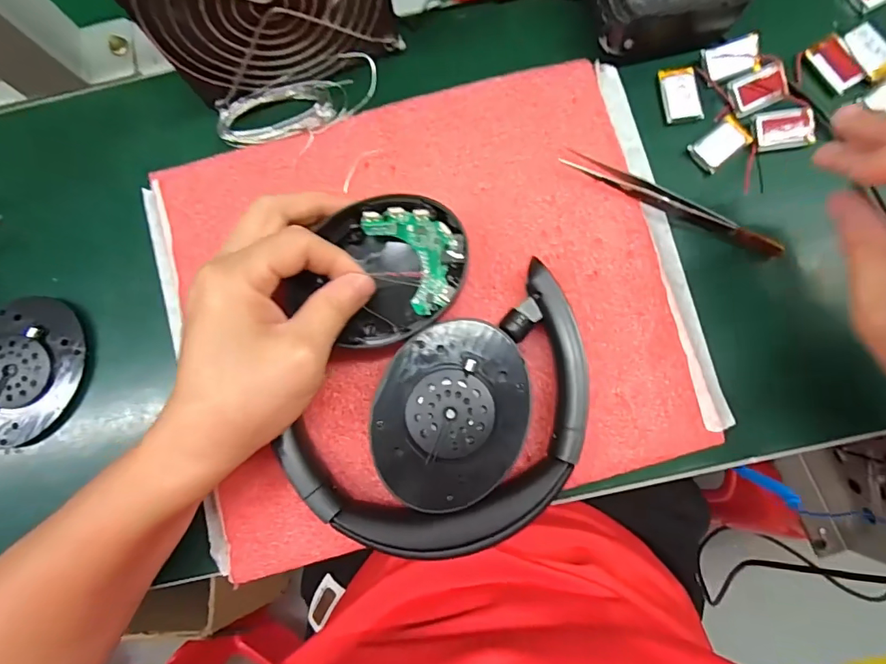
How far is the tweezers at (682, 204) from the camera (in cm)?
25.7
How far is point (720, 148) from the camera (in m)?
0.264
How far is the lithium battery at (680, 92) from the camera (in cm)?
27.3
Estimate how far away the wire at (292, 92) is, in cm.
27.7
